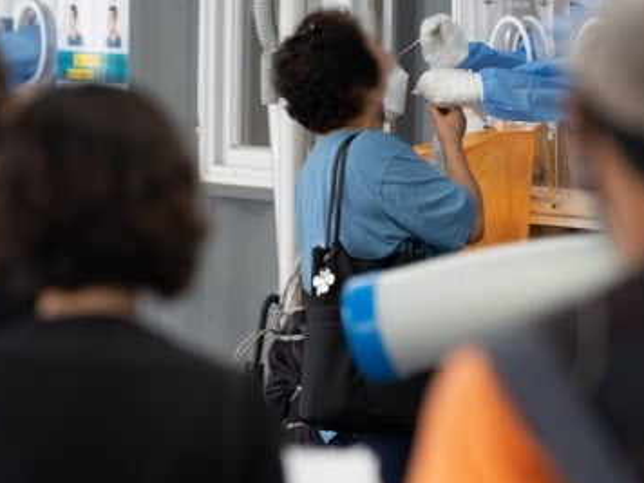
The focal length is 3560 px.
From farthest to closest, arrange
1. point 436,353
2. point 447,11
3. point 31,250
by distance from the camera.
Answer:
point 447,11
point 436,353
point 31,250

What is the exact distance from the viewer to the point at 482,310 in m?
4.58

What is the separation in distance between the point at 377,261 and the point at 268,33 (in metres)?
2.10

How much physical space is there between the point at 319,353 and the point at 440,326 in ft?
12.1

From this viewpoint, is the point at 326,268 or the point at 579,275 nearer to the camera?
the point at 579,275

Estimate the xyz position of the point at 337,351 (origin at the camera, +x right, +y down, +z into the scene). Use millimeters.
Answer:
(36, 259, 8379)

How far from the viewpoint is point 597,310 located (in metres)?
3.15

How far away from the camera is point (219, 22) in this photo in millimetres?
13594

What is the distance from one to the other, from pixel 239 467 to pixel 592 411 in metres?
0.99

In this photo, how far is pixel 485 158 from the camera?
409 inches

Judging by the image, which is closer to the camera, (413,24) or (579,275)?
(579,275)

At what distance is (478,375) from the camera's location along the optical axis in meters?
3.10

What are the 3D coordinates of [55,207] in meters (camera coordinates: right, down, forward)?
(-0.29, -0.04, 3.89)

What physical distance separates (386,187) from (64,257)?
184 inches

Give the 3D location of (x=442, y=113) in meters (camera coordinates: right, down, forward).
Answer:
(0.32, -0.34, 9.55)

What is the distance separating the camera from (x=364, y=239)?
28.1 ft

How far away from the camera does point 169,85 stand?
13997 millimetres

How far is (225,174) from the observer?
44.2 feet

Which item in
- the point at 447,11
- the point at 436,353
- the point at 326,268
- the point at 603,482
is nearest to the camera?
the point at 603,482

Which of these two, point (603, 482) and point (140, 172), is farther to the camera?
point (140, 172)

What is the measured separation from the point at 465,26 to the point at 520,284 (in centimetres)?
707

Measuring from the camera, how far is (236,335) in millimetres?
13269

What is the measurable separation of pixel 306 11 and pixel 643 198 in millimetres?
7205
